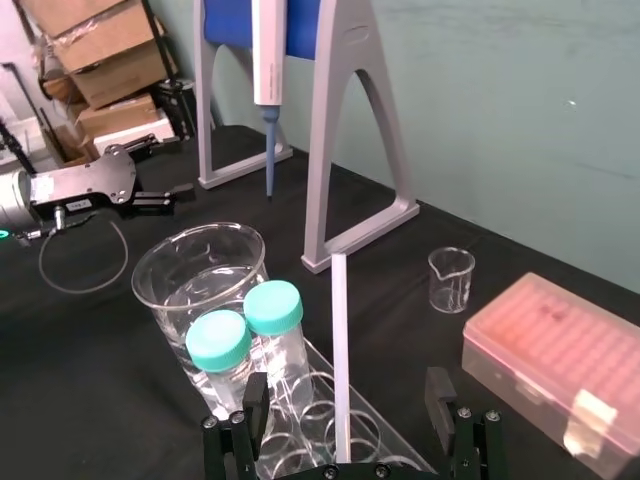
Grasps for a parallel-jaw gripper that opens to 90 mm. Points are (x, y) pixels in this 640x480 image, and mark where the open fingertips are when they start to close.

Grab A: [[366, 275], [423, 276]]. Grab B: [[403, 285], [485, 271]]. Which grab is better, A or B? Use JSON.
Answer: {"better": "B", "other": "finger_hits_object"}

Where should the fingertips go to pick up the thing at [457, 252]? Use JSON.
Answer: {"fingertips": [[415, 281], [483, 289]]}

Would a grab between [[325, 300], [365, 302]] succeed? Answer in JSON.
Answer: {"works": true}

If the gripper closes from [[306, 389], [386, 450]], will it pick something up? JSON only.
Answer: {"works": false, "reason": "slips"}

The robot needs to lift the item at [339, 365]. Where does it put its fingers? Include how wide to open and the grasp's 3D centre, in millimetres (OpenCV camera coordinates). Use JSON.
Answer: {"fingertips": [[292, 415], [396, 419]], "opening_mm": 48, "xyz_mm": [9, 78, 180]}

